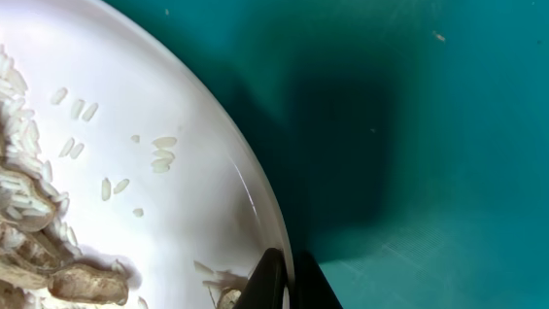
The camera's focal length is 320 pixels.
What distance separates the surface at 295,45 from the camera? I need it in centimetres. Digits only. 8.5
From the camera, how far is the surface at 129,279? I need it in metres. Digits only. 0.107
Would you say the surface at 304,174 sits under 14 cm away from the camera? yep
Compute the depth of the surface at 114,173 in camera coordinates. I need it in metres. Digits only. 0.100
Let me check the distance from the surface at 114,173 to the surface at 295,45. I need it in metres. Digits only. 0.067
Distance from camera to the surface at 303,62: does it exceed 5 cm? yep
